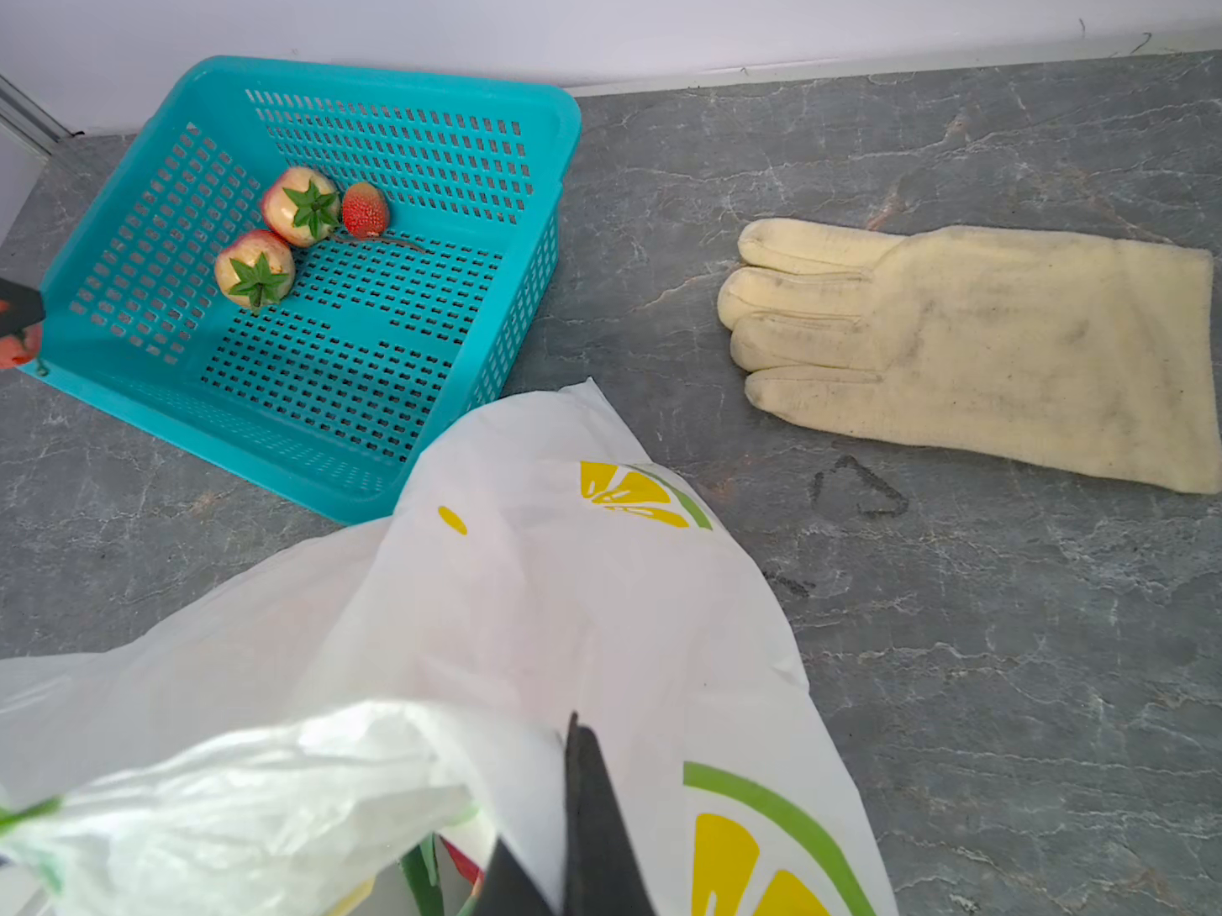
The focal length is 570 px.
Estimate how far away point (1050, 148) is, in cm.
35.7
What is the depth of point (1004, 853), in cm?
25.3
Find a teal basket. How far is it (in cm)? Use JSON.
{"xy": [306, 392], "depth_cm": 44.2}
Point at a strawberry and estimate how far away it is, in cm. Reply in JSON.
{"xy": [361, 200], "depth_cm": 45.0}
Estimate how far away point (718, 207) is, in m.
0.403
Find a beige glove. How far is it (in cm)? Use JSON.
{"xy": [1017, 344], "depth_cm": 31.5}
